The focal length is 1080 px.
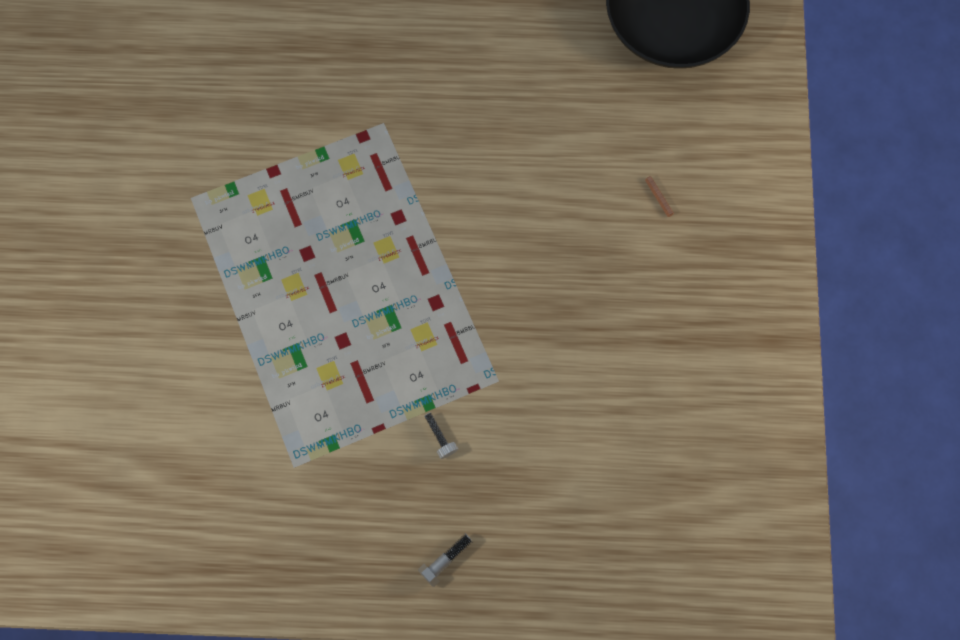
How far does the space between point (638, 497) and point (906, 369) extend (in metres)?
1.03

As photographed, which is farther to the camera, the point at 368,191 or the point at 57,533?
the point at 368,191

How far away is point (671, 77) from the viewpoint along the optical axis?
1.13 m

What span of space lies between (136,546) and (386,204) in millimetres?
404

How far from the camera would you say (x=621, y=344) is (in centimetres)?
104.9

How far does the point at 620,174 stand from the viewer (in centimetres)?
110.0

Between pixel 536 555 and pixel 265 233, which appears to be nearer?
pixel 536 555

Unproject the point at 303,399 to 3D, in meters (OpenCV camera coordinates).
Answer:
(-0.169, 0.076, 1.035)

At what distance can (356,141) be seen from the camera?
1.11 m

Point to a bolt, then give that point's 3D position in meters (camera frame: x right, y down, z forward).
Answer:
(441, 439), at (-0.036, 0.111, 1.012)

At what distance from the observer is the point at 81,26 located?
1150 mm

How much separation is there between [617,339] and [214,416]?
0.39m

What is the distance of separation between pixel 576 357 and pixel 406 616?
0.29 meters

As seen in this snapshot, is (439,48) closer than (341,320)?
No

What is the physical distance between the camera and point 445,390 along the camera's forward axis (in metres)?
1.04

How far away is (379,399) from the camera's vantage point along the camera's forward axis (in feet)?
3.40

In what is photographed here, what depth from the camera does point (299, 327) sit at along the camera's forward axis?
1.06 m

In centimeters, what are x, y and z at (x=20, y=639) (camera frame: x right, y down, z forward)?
(-73.6, 51.2, 173.7)
